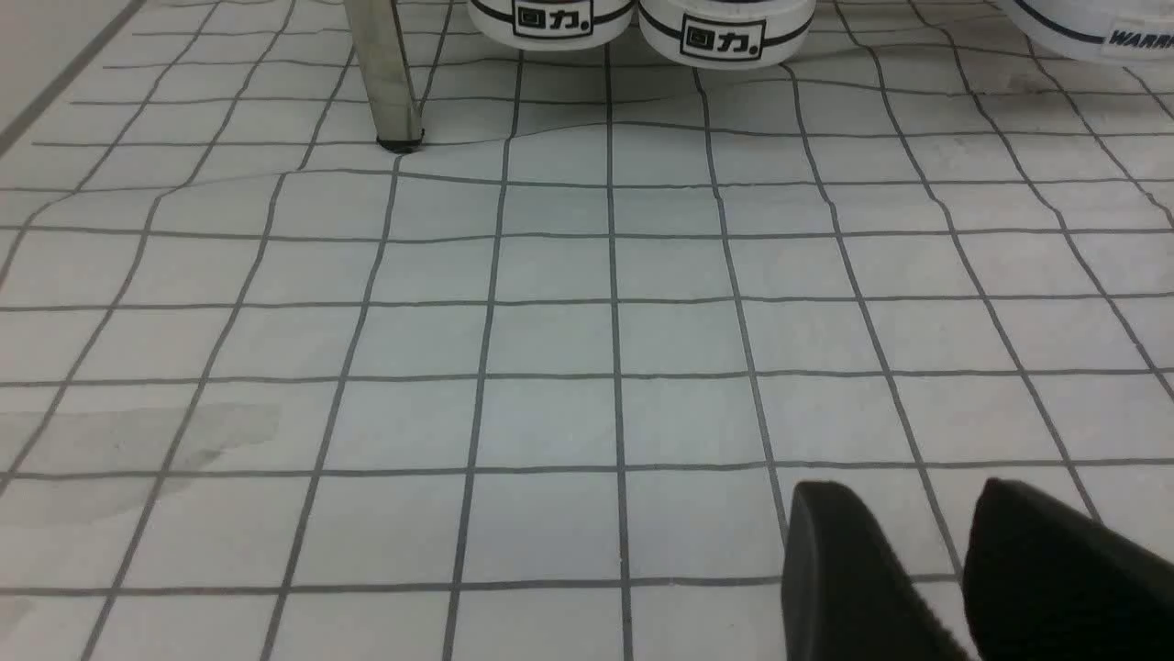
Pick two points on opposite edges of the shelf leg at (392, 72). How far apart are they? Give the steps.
Actual size ~ 2.1 cm
Endpoints: (363, 79), (408, 69)
Size in the image = sqrt((408 - 363)**2 + (79 - 69)**2) = 46 px
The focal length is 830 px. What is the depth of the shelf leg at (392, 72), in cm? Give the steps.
Depth = focal length * actual size / size in the image = 830 * 2.1 / 46 = 37.9 cm
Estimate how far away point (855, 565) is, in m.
0.09
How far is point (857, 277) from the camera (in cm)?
33.1
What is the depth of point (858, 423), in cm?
27.8
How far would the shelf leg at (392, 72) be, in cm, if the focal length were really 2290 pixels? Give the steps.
Depth = focal length * actual size / size in the image = 2290 * 2.1 / 46 = 104.5 cm
